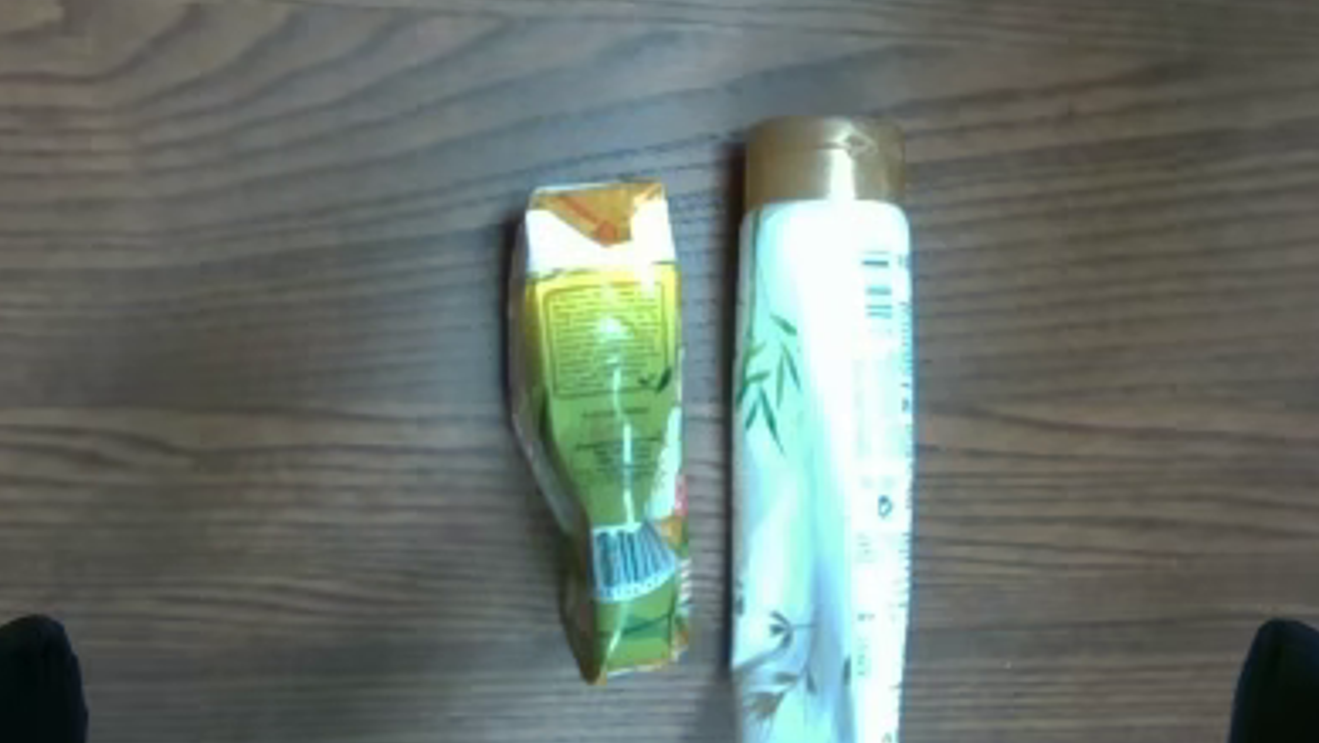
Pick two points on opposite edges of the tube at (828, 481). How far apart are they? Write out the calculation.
Actual span ≈ 5.0 cm
Edge pixels: (734, 481), (910, 481)
Apparent span = 910 - 734 = 176 px
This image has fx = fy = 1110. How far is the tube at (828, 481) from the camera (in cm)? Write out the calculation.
Distance = focal length · actual span / apparent span = 1110 · 5.0 / 176 = 31.5 cm
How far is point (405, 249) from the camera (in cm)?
33.8
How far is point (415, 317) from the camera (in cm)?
33.7
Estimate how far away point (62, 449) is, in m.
0.318
